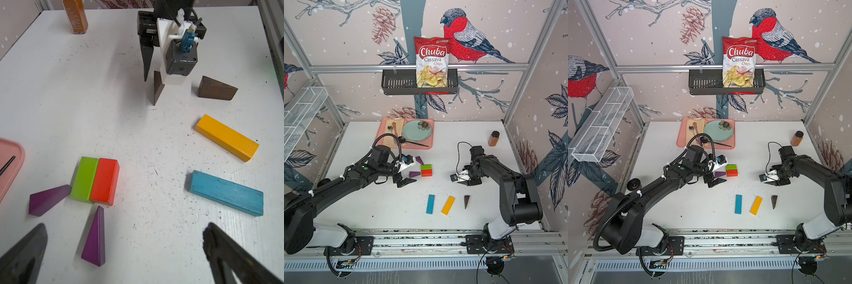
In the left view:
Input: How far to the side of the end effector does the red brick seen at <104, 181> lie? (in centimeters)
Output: 3.0 centimeters left
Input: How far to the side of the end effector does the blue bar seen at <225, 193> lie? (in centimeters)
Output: 13.8 centimeters right
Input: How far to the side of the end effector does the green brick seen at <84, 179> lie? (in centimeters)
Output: 6.0 centimeters left
